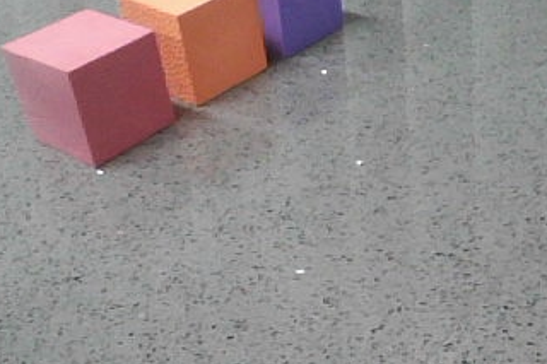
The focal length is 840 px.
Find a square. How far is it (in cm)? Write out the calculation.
Pixel: (84, 70)
Edge pixels: (66, 18), (120, 153)
Apparent span = sqrt((120 - 66)^2 + (153 - 18)^2) = 145 px
Actual span: about 8.3 cm
Distance from the camera = focal length * actual span / apparent span = 840 * 8.3 / 145 = 48.1 cm
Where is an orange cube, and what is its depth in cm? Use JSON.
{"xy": [199, 7], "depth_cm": 49.1}
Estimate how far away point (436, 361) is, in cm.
33.8
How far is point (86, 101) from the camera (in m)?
0.45
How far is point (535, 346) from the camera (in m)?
0.34
